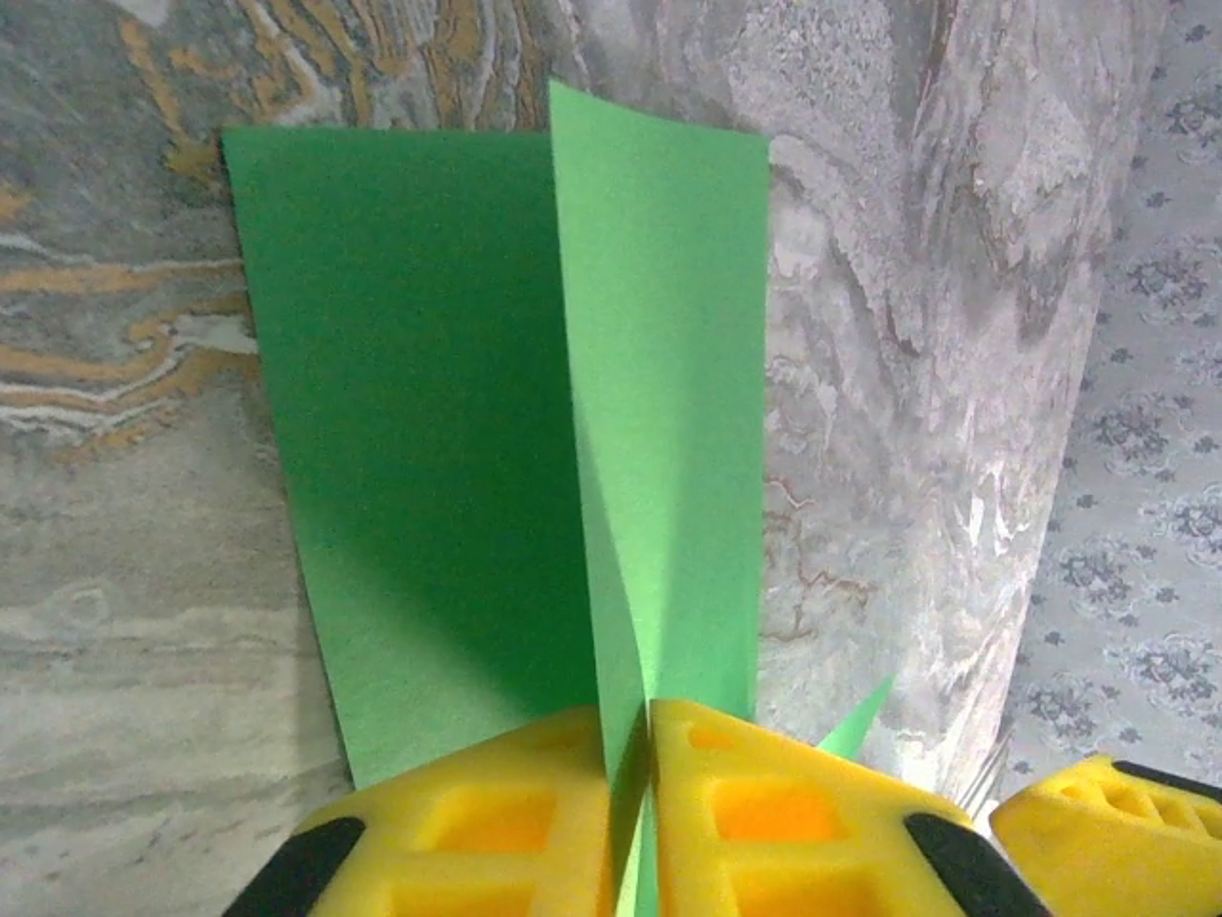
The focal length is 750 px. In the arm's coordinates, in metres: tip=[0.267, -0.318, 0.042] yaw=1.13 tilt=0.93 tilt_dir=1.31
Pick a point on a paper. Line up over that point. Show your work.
Paper: at (432, 421)
Where the gripper would land: (491, 672)
Error right in the picture ≈ -0.007 m
Error up in the picture ≈ 0.039 m
Picture right, in the arm's axes = (cos(yaw), sin(yaw)) = (cos(1.13), sin(1.13)) = (0.427, 0.904)
Picture up, in the arm's axes = (-sin(yaw), cos(yaw)) = (-0.904, 0.427)
Move = error right × picture right + error up × picture up = -0.007 × (0.427, 0.904) + 0.039 × (-0.904, 0.427) = (-0.038, 0.010) m
Goal = tip + move = (0.267, -0.318) + (-0.038, 0.010) = (0.229, -0.308) m
Length of the move = √((-0.038)² + 0.010²) = 0.039 m
Lined up to begin with (within 0.02 m)? 0.039 ≥ 0.02, so no
